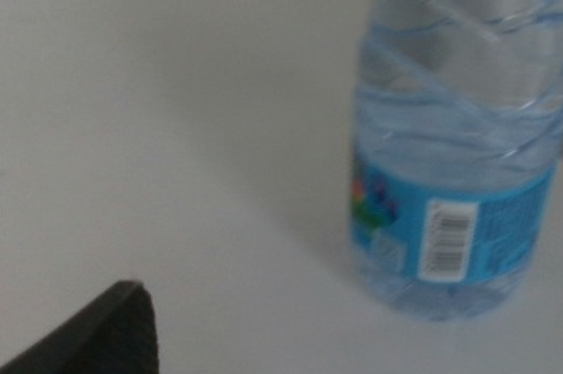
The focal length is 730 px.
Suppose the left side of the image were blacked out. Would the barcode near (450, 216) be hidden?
no

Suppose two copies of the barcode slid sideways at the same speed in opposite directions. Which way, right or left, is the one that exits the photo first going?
right

